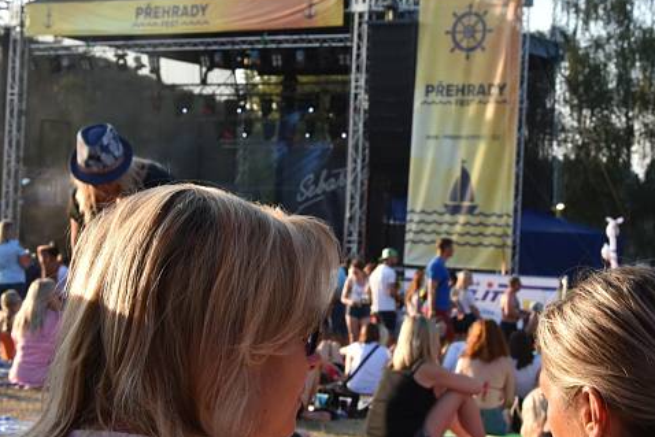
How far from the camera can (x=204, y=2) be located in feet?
60.1

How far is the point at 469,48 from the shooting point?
616 inches

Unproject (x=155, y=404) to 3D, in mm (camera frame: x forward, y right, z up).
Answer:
(1235, -192, -209)

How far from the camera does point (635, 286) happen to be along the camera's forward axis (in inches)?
59.1

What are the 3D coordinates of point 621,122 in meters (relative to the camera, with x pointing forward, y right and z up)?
(28.92, 7.94, 2.60)

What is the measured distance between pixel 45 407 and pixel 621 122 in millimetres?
28940

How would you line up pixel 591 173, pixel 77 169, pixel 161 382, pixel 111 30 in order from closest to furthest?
pixel 161 382
pixel 77 169
pixel 111 30
pixel 591 173

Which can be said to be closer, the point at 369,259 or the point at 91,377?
the point at 91,377

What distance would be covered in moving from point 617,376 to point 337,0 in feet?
52.8

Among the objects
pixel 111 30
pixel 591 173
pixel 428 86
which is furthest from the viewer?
pixel 591 173

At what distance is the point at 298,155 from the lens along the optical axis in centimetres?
2095

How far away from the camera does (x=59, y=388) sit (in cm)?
131

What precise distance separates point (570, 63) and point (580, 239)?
10286mm

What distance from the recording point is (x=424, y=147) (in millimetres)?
15951

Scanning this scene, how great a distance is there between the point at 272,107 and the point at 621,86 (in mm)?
11146

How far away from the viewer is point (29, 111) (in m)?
22.3

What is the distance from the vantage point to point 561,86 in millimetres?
29314

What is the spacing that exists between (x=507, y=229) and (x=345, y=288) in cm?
282

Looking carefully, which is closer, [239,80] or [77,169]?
[77,169]

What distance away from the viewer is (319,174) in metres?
20.5

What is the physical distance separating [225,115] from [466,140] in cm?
784

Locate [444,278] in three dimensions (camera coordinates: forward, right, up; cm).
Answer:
(1202, 130, -67)

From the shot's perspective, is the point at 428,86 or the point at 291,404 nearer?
the point at 291,404
